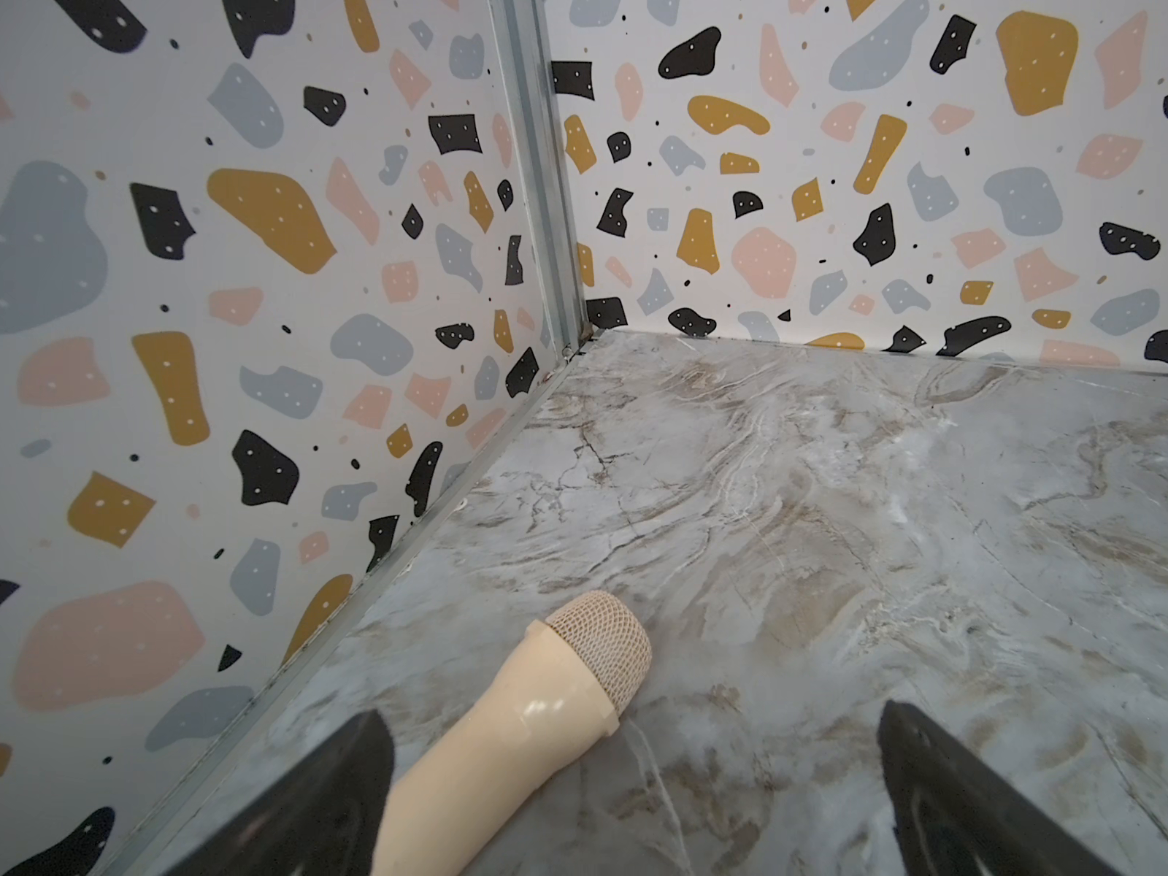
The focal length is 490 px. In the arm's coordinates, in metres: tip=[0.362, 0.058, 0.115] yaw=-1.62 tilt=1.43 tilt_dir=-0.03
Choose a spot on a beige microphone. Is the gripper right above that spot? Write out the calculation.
Beige microphone: at (530, 720)
Spot straight below the gripper: below the image
Error right in the image ≈ -0.042 m
Error up in the image ≈ 0.040 m
Image right, in the arm's axes = (cos(yaw), sin(yaw)) = (cos(-1.62), sin(-1.62)) = (-0.049, -0.999)
Image up, in the arm's axes = (-sin(yaw), cos(yaw)) = (0.999, -0.049)
Move = error right × image right + error up × image up = -0.042 × (-0.049, -0.999) + 0.040 × (0.999, -0.049) = (0.042, 0.040) m
Target = tip + move = (0.362, 0.058) + (0.042, 0.040) = (0.404, 0.098) m
Distance to move = √(0.042² + 0.040²) = 0.058 m
Lined up (within 0.02 m)? 0.058 ≥ 0.02, so no
